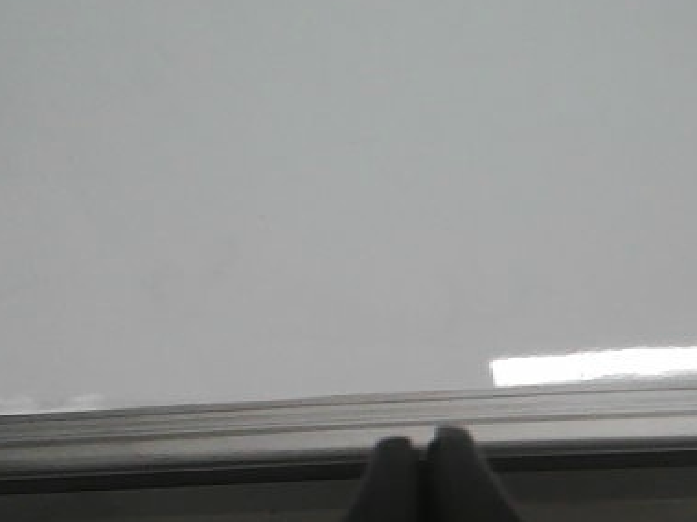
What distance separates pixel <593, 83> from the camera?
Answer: About 0.290 m
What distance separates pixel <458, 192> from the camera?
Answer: About 0.297 m
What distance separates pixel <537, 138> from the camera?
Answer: About 0.293 m
